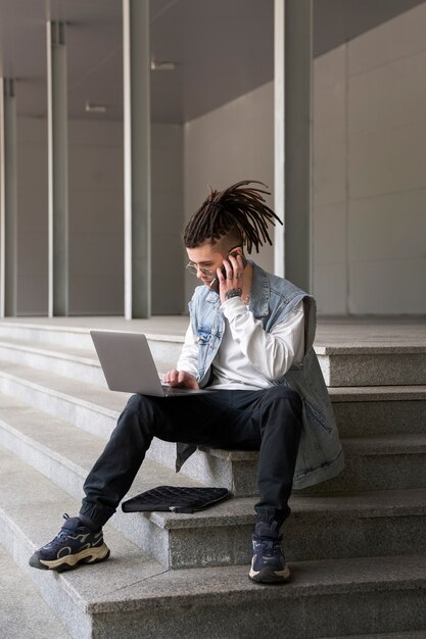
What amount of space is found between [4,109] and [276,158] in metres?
9.57

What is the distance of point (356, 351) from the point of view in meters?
3.90

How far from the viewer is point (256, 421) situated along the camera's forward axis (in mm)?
3154

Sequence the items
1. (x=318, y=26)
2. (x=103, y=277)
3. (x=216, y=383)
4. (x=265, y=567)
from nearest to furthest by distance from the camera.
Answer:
(x=265, y=567)
(x=216, y=383)
(x=318, y=26)
(x=103, y=277)

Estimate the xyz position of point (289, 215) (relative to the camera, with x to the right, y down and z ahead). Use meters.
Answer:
(0.54, -0.73, 6.83)

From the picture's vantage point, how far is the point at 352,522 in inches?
128

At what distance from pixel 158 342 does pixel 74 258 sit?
1340cm

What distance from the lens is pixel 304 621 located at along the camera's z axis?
115 inches

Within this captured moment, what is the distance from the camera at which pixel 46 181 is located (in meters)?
18.7

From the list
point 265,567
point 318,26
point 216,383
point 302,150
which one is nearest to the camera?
point 265,567

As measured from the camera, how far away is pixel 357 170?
41.8 feet

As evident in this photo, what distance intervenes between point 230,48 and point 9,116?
4.05 m

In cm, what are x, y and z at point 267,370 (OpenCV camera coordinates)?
(17, 16, 307)

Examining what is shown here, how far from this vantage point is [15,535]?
368 centimetres

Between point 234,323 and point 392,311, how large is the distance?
30.1ft

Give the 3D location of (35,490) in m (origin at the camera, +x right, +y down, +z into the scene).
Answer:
(-0.80, 0.77, 4.36)

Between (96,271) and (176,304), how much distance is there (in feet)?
5.90

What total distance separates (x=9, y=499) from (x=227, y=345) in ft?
4.59

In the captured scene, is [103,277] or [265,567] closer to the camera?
[265,567]

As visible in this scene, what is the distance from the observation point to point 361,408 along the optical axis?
3.72m

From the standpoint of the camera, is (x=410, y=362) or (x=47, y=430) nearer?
(x=410, y=362)

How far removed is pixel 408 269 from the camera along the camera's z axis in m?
11.8

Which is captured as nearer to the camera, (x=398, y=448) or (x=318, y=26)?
(x=398, y=448)
